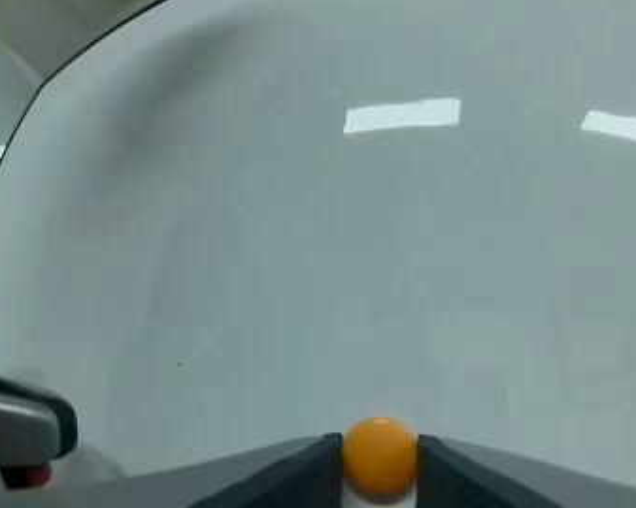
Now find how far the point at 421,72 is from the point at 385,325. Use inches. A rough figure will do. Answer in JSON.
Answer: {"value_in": 6}
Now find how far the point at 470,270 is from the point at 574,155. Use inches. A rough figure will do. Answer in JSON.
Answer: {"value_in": 4}
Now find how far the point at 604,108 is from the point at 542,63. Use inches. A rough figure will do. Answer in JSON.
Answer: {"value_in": 2}
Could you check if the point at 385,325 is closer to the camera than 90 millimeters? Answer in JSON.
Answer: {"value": false}
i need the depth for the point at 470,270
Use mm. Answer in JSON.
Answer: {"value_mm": 110}
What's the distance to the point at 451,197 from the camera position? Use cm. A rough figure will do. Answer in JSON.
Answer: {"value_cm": 12}
